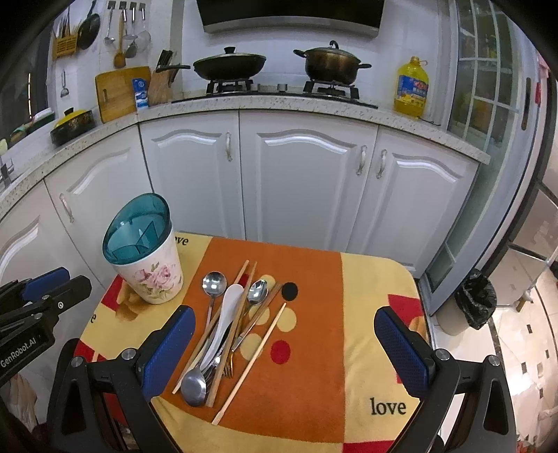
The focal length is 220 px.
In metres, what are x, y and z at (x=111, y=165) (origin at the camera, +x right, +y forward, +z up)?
(-0.617, 0.565, 0.302)

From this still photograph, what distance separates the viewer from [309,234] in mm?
880

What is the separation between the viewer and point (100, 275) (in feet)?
1.96

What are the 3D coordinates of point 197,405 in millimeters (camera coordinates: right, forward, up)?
(-103, 200, -195)

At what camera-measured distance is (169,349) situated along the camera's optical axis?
7.9cm

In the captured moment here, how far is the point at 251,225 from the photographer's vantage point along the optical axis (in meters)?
0.91

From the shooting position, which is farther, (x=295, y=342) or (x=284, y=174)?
(x=284, y=174)

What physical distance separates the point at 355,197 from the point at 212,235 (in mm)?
660

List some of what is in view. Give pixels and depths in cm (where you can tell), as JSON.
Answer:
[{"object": "white ceramic spoon", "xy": [223, 321], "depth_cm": 27.8}, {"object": "black bin", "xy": [476, 303]}, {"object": "teal divided insert", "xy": [145, 251]}, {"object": "small cloth-covered table", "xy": [377, 348]}]

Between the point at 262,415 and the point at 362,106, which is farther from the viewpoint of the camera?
the point at 362,106

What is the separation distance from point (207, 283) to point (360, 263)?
28.0cm

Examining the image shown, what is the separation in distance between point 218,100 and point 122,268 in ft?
1.91

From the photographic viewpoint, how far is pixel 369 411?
0.659 ft

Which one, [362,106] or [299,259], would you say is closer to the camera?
[299,259]

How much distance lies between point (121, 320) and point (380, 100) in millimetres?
1349

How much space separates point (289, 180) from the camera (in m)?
0.73

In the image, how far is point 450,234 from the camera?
76.3 cm

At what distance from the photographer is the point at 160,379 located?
6.7 centimetres
